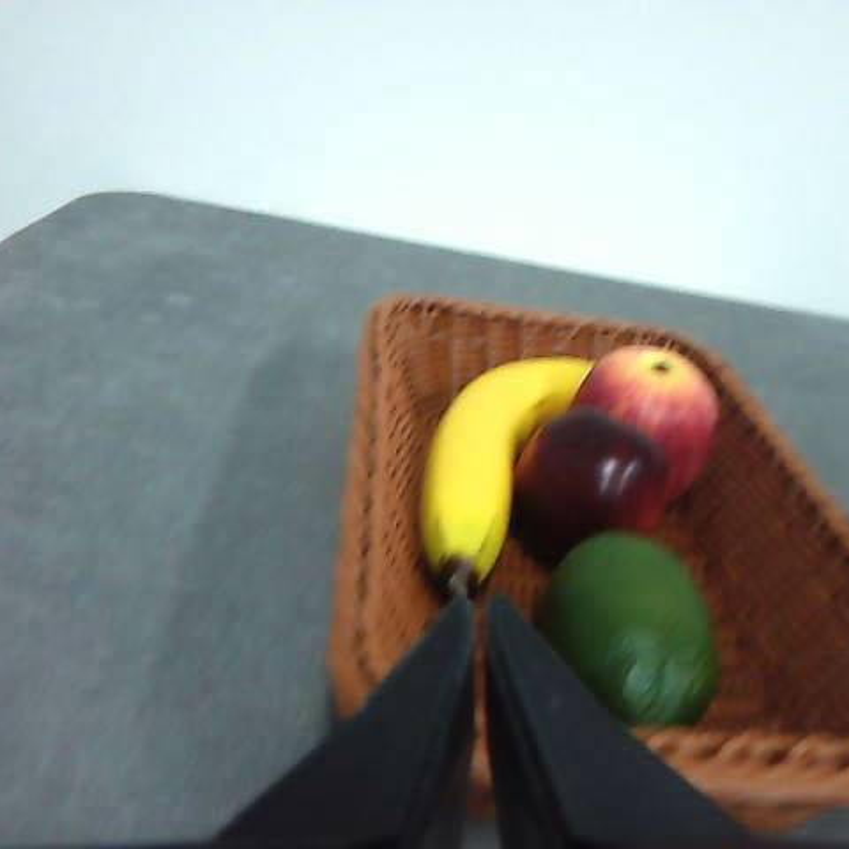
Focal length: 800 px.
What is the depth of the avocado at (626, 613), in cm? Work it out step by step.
Actual size ≈ 6.6 cm
Opposite edges: (571, 549), (707, 708)
Size in pixels = √((707 − 571)² + (708 − 549)²) = 209 px
Distance from the camera = focal length × actual size / size in pixels = 800 × 6.6 / 209 = 25.3 cm
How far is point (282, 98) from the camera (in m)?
0.663
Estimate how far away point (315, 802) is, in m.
0.072
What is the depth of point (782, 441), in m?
0.364
